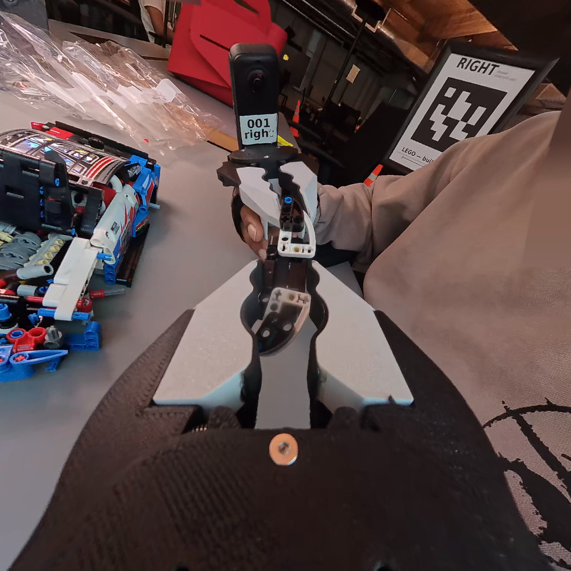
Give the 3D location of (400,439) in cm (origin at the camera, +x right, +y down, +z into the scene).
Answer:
(2.7, 3.6, 5.6)

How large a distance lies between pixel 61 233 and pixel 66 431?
128 mm

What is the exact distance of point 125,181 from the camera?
23.6 cm

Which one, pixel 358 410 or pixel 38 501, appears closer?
pixel 358 410

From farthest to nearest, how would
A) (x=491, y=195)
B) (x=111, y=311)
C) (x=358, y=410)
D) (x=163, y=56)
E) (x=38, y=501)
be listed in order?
(x=163, y=56)
(x=491, y=195)
(x=111, y=311)
(x=38, y=501)
(x=358, y=410)

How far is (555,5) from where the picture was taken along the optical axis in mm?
2751

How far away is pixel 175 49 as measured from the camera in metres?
0.756

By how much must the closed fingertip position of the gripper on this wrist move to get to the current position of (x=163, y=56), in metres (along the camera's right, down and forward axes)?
(-0.533, -0.985, 0.895)

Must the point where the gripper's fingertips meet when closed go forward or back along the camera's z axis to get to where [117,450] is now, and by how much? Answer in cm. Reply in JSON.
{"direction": "back", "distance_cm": 9.9}

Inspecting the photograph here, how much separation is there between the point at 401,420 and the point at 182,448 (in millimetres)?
51

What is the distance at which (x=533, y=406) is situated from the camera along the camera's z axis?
183 millimetres

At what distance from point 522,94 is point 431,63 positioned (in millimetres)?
6560

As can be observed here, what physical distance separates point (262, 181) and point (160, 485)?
0.647 feet

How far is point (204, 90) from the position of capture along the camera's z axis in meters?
0.836

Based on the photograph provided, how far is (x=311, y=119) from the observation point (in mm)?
4555

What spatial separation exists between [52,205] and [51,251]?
33 mm

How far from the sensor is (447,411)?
0.061 meters

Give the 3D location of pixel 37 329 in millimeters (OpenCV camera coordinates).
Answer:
(-146, 26, 141)

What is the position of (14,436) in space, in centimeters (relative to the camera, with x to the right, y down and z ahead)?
(-14.0, 7.8, 12.4)

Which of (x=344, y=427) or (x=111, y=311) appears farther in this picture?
(x=111, y=311)

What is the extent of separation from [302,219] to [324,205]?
23.0 centimetres

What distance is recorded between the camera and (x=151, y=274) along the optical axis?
235 millimetres

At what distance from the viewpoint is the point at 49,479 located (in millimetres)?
119

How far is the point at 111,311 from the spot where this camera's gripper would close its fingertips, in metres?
0.149

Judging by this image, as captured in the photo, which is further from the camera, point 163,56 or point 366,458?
point 163,56

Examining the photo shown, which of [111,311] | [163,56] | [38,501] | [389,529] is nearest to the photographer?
[389,529]

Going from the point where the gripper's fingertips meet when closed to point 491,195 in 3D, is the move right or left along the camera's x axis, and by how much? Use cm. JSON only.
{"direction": "right", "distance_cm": 23.6}
